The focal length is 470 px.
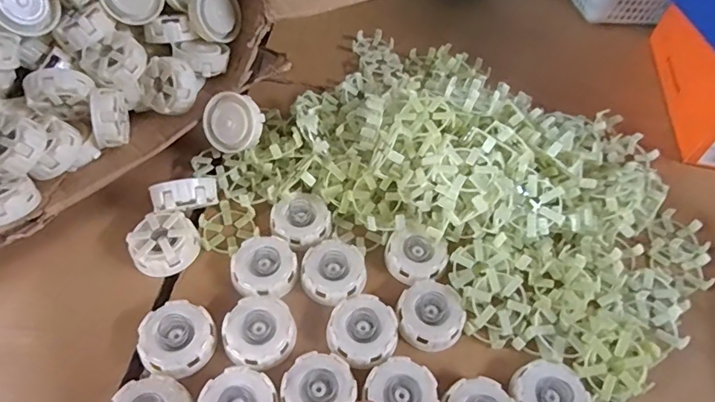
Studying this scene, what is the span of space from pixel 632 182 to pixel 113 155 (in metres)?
0.539

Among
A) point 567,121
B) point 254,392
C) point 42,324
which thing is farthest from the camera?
point 567,121

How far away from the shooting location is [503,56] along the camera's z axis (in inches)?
27.67

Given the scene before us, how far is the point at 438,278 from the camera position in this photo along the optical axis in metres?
0.453

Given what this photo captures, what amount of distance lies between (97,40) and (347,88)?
27.4cm

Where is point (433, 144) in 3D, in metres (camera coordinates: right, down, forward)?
(0.075, -0.055, 0.464)

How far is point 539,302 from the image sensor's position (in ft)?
1.408

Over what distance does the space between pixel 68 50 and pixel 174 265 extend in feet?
0.863

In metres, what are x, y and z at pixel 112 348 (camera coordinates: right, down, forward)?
(-0.207, 0.124, 0.400)

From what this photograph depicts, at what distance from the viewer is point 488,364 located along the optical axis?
1.368 ft

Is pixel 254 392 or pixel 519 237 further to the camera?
pixel 519 237

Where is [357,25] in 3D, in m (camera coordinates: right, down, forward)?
(0.001, -0.259, 0.700)

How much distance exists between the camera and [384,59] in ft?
2.146

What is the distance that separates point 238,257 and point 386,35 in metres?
0.423

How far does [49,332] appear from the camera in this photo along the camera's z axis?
16.14 inches

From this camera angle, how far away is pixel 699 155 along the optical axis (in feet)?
1.834

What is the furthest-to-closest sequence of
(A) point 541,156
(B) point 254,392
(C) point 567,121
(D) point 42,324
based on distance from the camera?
(C) point 567,121 > (A) point 541,156 > (D) point 42,324 > (B) point 254,392

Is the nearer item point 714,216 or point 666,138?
point 714,216

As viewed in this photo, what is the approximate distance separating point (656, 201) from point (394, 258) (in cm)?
26.7

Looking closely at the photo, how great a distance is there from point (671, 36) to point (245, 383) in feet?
2.344

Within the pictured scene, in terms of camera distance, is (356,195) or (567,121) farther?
(567,121)

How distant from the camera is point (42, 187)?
0.479 m

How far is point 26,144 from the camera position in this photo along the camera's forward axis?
440 mm
